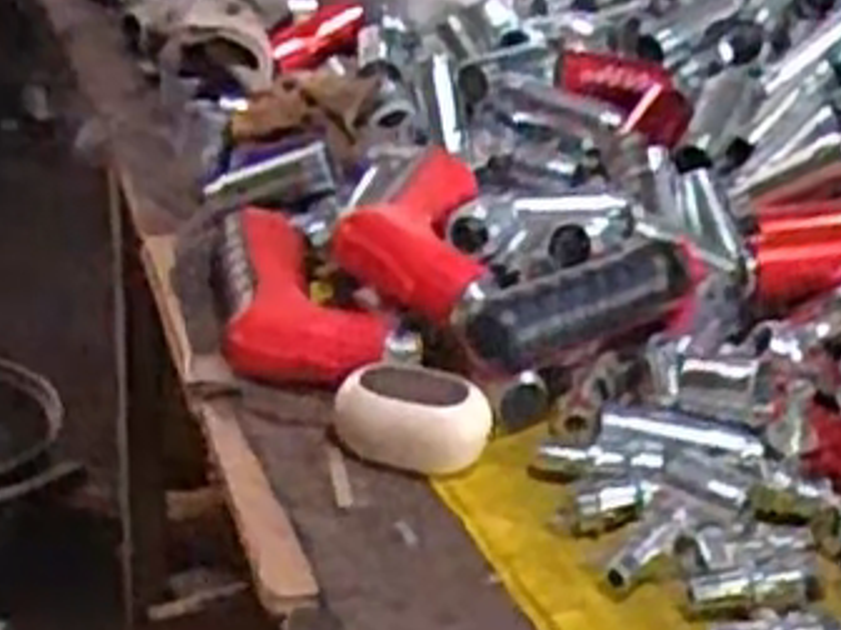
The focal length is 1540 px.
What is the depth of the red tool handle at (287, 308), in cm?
71.9
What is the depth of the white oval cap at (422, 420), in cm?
63.8
